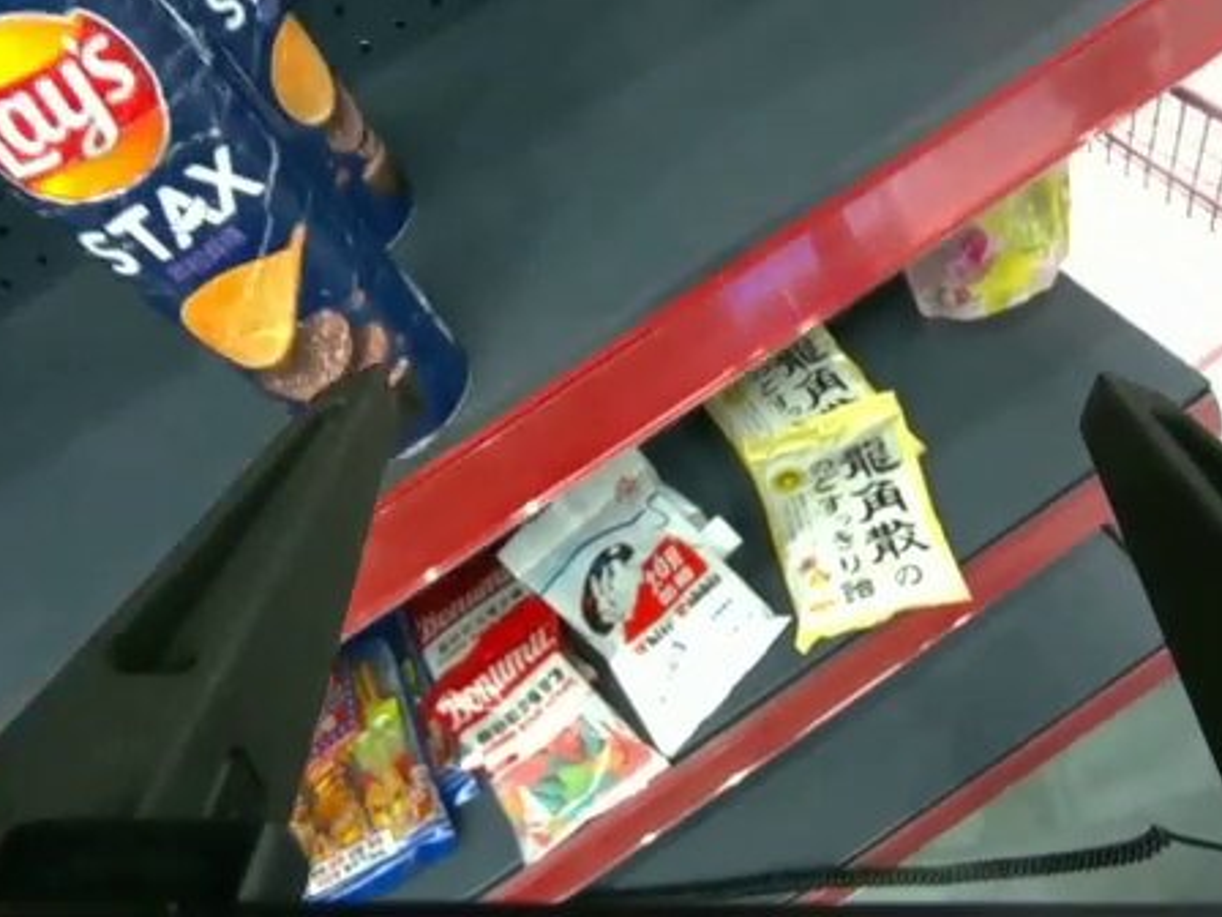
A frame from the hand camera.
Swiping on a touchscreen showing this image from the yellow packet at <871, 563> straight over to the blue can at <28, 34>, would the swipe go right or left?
left
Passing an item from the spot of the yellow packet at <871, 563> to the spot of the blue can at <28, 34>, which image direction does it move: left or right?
left
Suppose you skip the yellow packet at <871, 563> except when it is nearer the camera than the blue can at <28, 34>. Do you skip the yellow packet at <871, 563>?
yes
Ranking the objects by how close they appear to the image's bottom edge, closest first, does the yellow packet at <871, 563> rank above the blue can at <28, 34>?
yes
